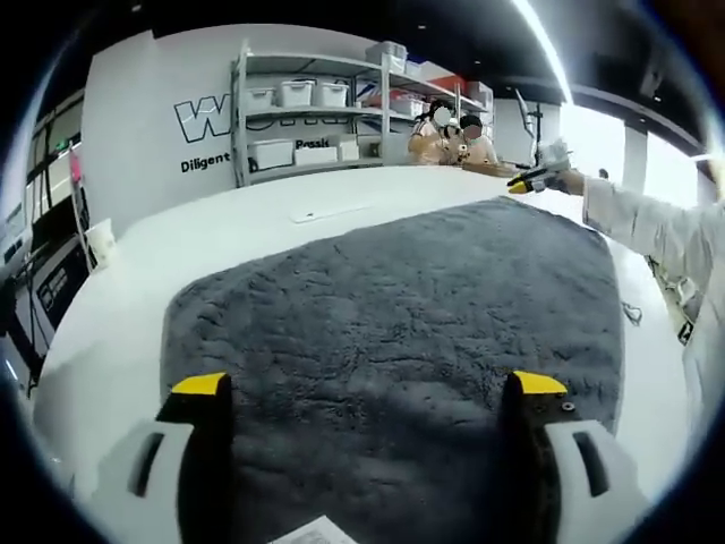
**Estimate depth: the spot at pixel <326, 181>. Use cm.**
~71.5 centimeters.

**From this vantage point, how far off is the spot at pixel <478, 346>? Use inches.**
~5.3 inches.

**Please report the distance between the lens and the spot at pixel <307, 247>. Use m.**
~0.260 meters.

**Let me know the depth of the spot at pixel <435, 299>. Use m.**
~0.179 meters.

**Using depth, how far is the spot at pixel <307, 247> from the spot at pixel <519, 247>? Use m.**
~0.267 meters.

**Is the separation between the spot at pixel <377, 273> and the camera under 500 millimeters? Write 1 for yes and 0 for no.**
1

